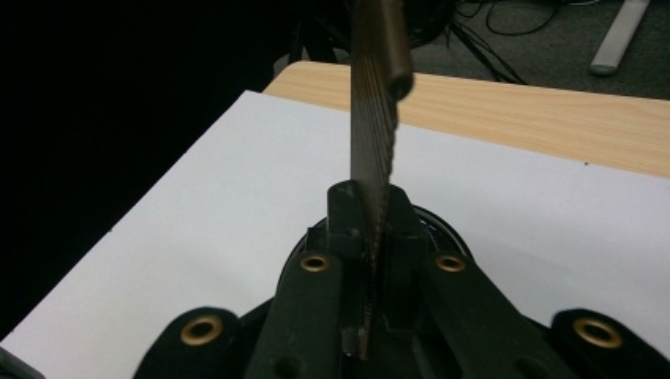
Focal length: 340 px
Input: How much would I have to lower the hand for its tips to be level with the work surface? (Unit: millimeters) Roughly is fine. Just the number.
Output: 169
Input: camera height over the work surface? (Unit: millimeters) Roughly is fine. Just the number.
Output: 259
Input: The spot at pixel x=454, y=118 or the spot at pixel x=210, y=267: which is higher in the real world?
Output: spot at pixel x=210, y=267
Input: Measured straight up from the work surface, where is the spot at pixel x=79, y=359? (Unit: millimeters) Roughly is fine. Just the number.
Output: 29
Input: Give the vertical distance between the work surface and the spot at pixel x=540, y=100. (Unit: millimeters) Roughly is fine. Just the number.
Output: 0
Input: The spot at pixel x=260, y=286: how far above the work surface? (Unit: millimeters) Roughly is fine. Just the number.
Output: 25
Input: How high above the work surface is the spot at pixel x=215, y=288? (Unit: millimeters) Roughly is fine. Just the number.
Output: 26
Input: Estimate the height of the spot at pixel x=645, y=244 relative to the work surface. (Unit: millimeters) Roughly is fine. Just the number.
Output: 22
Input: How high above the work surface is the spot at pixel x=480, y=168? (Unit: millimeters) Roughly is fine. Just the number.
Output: 22
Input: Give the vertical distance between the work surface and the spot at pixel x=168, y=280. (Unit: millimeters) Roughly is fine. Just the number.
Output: 27
